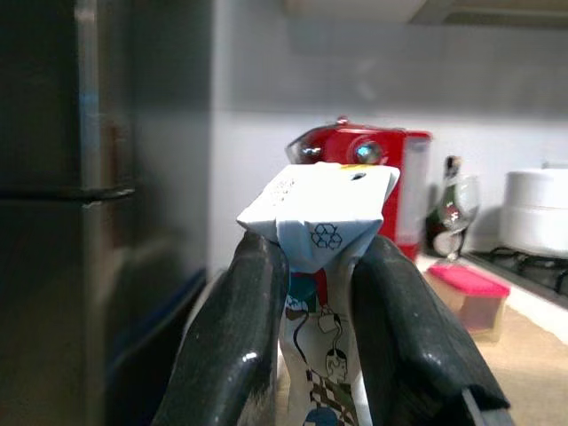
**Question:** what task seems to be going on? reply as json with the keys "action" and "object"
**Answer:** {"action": "holding up", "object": "white printed packet"}

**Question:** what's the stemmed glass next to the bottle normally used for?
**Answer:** it's normally used for drinking wine or other drinks.

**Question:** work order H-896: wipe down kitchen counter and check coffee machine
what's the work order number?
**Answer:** the work order number is H-896.

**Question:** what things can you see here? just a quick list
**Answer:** printed white packet, gripper fingers, red coffee machine, bottle, glass, red-lidded container, white pot, stove, fridge

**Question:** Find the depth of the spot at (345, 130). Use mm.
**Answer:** 652 millimetres

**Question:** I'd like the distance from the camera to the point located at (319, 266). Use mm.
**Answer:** 86 millimetres

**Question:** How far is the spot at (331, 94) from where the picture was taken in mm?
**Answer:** 868 millimetres

